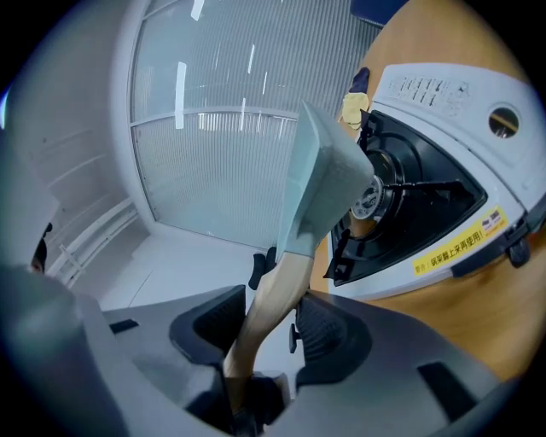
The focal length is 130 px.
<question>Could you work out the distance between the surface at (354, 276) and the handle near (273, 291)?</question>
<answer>Approximately 11.9 cm.</answer>
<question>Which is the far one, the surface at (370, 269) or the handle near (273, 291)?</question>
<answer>The surface at (370, 269).</answer>
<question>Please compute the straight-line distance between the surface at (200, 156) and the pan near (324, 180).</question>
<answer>Approximately 98.3 cm.</answer>
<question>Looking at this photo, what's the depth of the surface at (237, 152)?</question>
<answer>Approximately 74.7 cm.</answer>
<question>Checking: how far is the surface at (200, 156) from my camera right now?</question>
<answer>Approximately 77.6 cm.</answer>
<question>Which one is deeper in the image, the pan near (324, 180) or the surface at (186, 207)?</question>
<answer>The surface at (186, 207).</answer>
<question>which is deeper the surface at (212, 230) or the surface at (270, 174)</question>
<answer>The surface at (212, 230).</answer>
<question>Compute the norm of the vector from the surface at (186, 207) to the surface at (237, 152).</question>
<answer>Approximately 72.9 cm.</answer>
